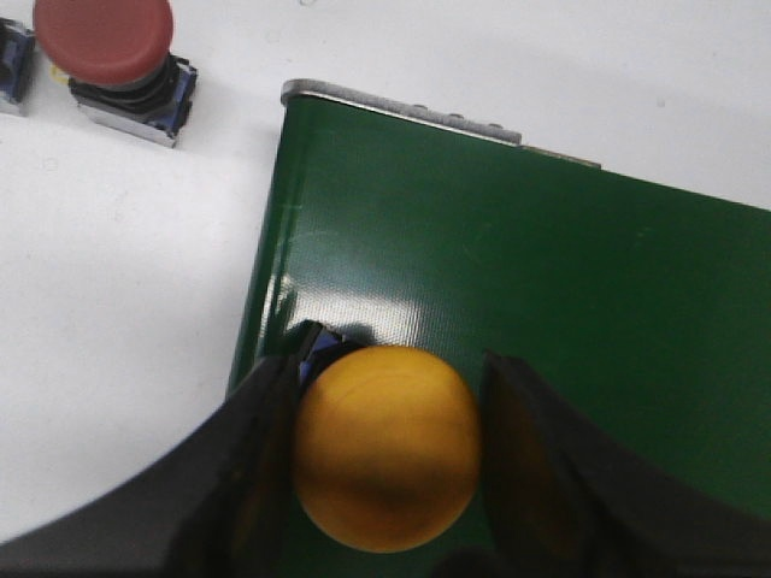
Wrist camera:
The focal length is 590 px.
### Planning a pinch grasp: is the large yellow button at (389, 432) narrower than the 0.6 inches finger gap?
no

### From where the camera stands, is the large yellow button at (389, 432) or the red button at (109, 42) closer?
the large yellow button

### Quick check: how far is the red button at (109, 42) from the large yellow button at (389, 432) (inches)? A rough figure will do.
5 inches

